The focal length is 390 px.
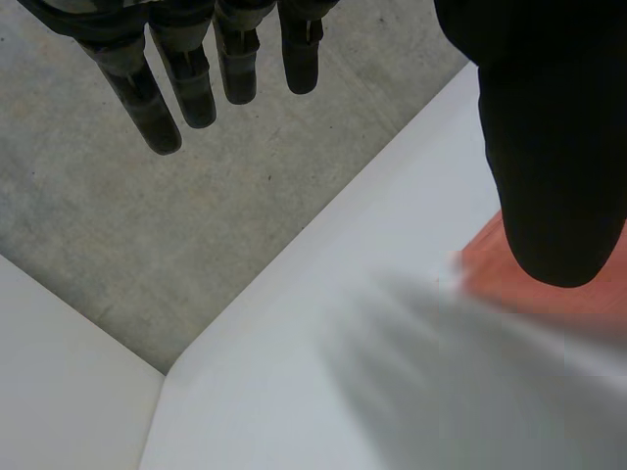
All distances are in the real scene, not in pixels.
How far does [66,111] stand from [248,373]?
0.455m

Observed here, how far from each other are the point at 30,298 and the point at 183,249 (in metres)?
0.214

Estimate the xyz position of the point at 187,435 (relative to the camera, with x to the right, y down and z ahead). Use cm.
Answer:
(-13.3, 20.7, 40.0)

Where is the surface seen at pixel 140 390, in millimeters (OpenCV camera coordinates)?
(-250, 219, 550)

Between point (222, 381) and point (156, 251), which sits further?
point (156, 251)

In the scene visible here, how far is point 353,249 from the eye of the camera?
1.410 feet

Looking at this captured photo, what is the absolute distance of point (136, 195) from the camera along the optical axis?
23.02 inches

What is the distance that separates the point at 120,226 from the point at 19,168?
154mm

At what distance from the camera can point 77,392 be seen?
1.513ft

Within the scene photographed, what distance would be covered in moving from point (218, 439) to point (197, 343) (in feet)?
0.933

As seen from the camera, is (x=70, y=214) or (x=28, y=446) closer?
(x=28, y=446)

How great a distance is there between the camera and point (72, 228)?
0.574 meters

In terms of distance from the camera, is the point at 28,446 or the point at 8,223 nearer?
the point at 28,446

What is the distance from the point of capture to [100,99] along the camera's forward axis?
55.0 cm

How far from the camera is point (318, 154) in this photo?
63.3cm

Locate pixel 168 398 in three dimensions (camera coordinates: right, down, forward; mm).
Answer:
(-203, 222, 529)

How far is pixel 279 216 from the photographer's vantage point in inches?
25.13

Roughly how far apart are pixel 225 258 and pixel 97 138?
0.260 meters

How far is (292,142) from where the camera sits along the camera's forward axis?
24.42 inches

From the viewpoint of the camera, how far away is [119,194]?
1.899 ft

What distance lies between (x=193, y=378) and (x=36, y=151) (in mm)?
392
